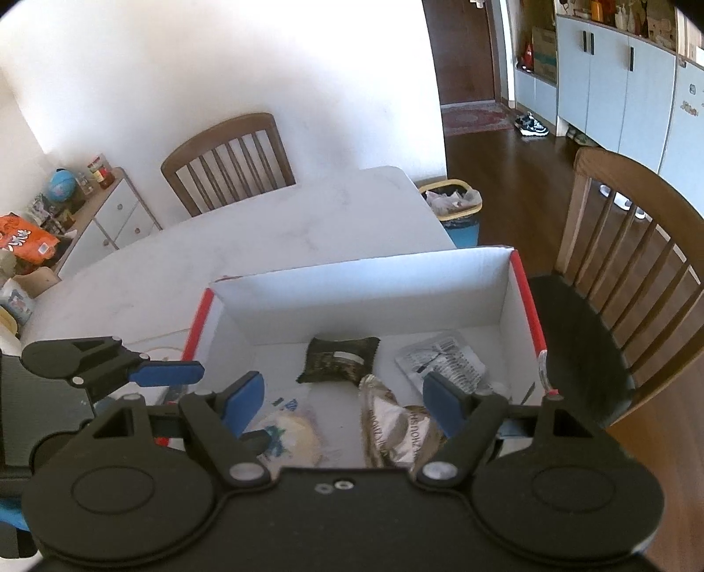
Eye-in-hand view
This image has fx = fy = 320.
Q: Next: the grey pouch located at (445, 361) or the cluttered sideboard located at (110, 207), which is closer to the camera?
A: The closer one is the grey pouch.
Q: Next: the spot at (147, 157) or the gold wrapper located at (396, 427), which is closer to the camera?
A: The closer one is the gold wrapper located at (396, 427).
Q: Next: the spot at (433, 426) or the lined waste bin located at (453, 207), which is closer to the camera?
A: The closer one is the spot at (433, 426).
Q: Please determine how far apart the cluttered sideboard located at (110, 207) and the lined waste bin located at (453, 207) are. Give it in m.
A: That's roughly 1.269 m.
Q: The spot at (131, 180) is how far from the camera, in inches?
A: I'd say 42.4 in.
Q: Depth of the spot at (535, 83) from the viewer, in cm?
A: 170.8 cm from the camera.
